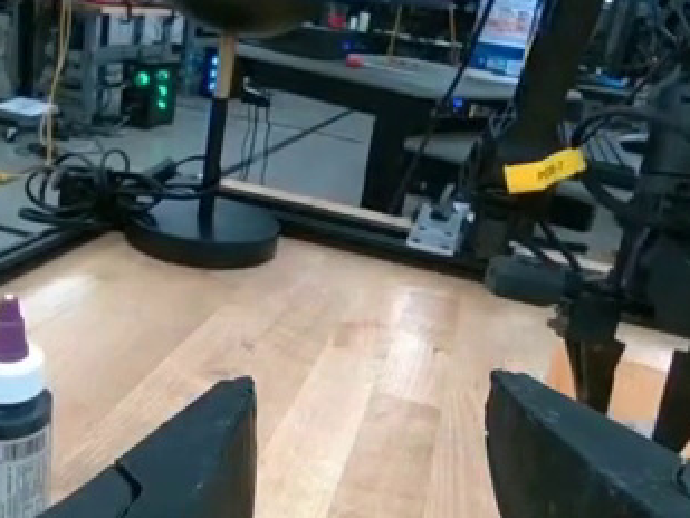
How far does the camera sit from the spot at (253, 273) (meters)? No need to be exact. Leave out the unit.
0.67

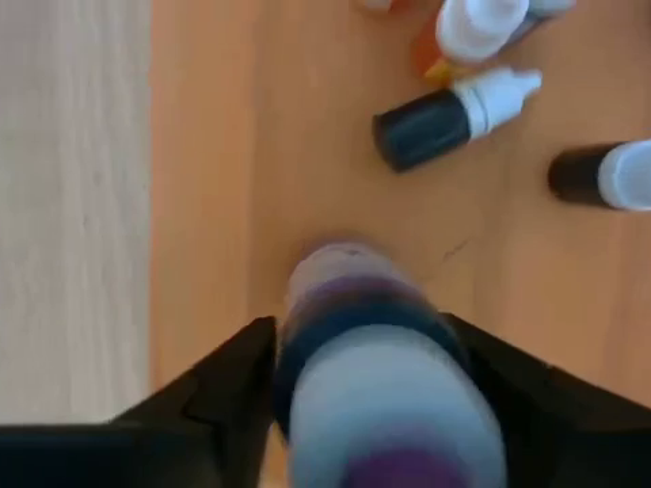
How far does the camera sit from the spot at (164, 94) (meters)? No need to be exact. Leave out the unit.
0.13

